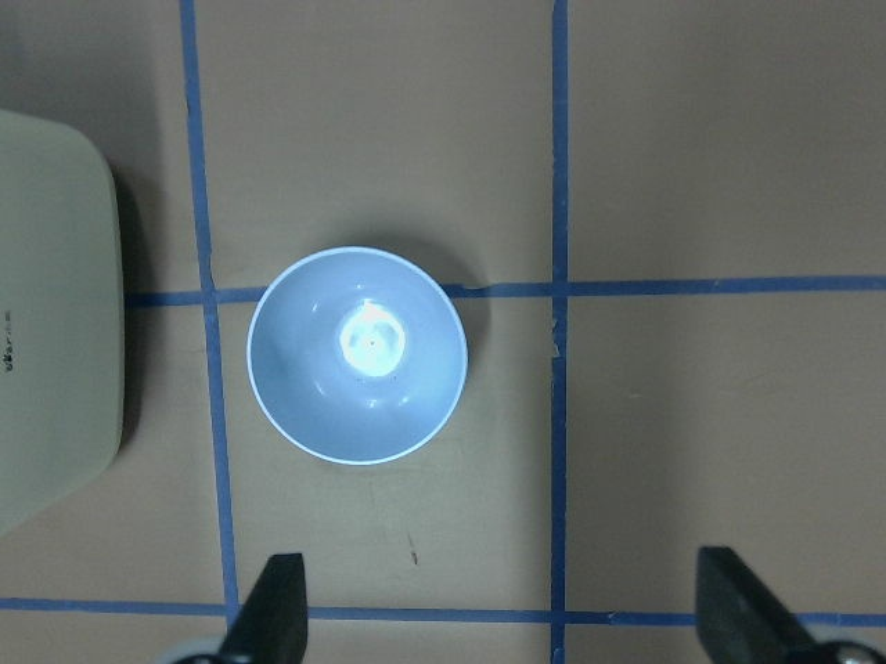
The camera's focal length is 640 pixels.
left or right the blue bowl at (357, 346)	Left
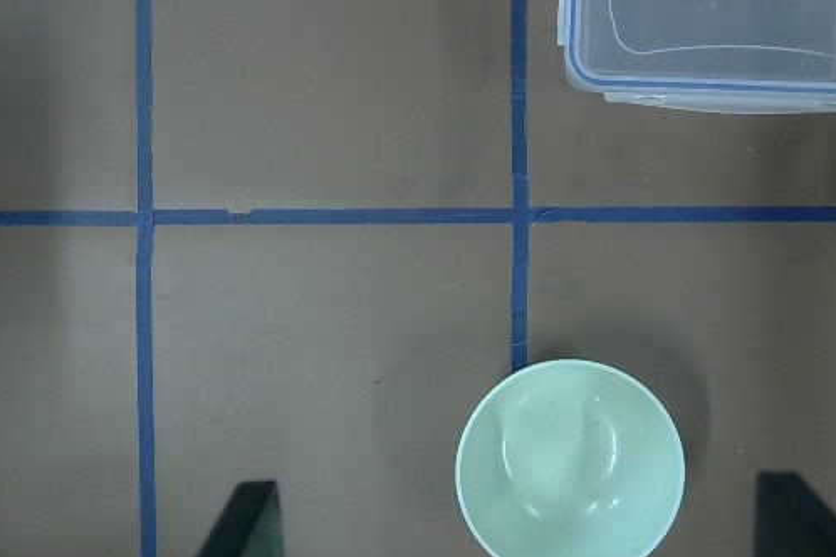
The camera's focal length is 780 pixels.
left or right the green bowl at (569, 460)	Right
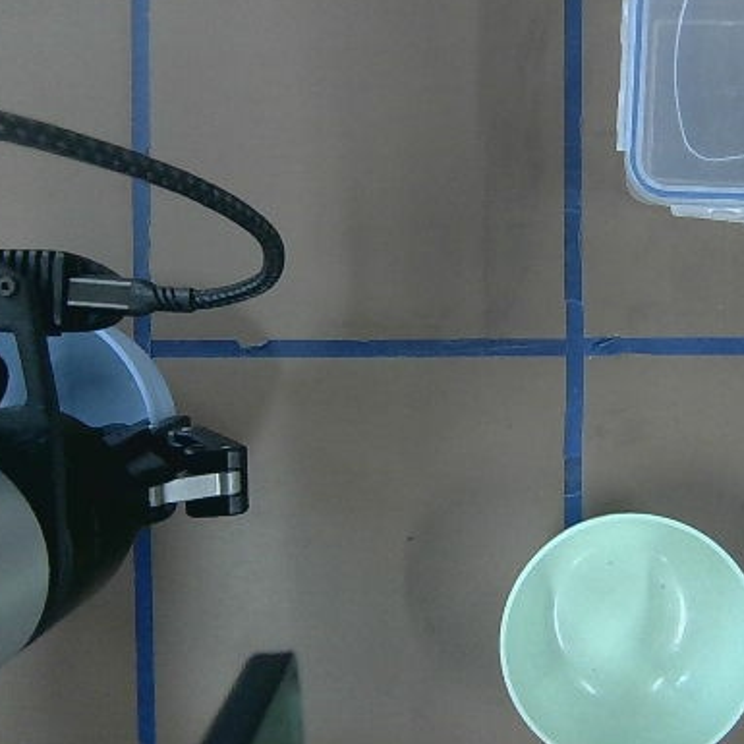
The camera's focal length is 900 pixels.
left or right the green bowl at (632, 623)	Right
